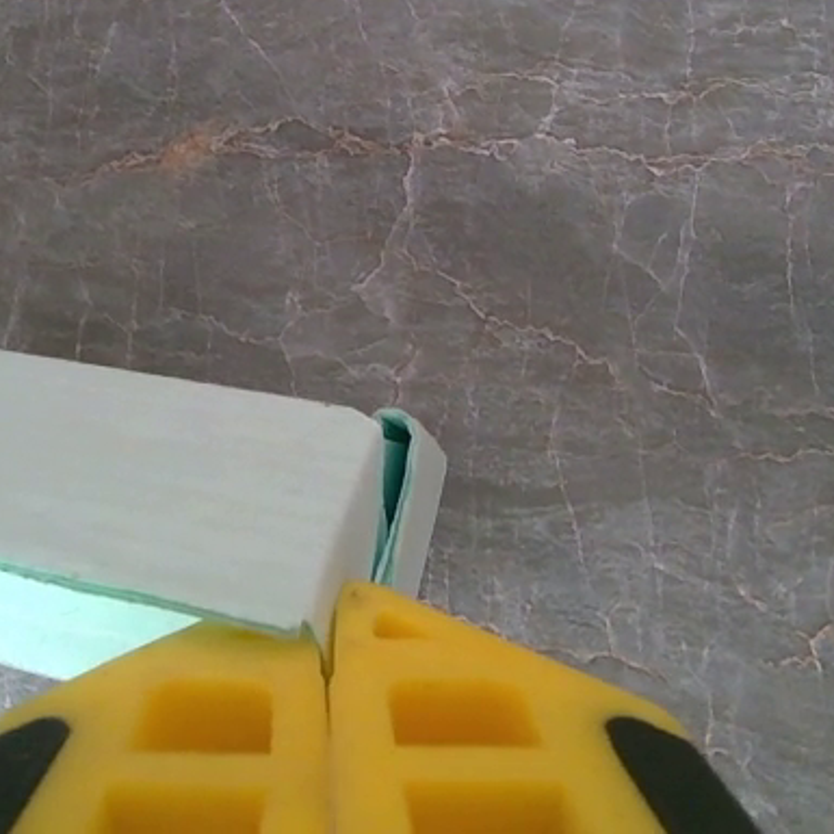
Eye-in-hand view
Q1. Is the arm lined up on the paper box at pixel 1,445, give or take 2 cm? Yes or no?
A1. no

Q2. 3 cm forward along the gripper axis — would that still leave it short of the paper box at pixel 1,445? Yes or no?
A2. no

